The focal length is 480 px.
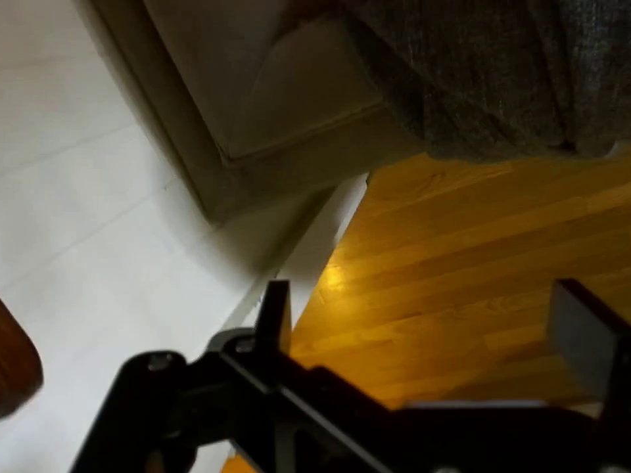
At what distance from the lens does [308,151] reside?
0.56m

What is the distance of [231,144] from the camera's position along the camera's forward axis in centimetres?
57.9

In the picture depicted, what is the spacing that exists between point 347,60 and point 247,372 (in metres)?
0.46

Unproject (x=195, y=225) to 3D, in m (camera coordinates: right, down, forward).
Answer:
(-0.154, -0.015, 0.627)

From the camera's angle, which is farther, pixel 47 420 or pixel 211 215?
pixel 211 215

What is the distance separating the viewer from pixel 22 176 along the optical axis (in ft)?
1.40

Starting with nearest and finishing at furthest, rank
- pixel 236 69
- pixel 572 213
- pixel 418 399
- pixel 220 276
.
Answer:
pixel 236 69
pixel 220 276
pixel 572 213
pixel 418 399

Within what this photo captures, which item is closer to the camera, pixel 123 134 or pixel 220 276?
pixel 123 134

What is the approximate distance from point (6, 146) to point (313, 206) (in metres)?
0.58

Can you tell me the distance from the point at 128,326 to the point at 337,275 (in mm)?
1001

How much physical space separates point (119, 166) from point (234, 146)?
12.9 centimetres

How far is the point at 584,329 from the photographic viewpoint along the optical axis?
0.447 feet

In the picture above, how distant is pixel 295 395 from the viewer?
0.296 ft

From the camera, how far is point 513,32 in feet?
1.20

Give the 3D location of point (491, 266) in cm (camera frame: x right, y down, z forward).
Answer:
(48.6, 8.3, 131.2)

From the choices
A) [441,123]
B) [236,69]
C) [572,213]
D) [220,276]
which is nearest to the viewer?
[441,123]

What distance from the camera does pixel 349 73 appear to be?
509 millimetres

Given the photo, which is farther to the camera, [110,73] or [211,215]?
[211,215]

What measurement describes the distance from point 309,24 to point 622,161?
37.10 inches

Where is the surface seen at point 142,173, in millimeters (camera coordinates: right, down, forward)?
(-199, -72, 563)

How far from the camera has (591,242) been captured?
1220mm

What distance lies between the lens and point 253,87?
21.06 inches

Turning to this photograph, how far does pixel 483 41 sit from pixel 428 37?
0.154ft
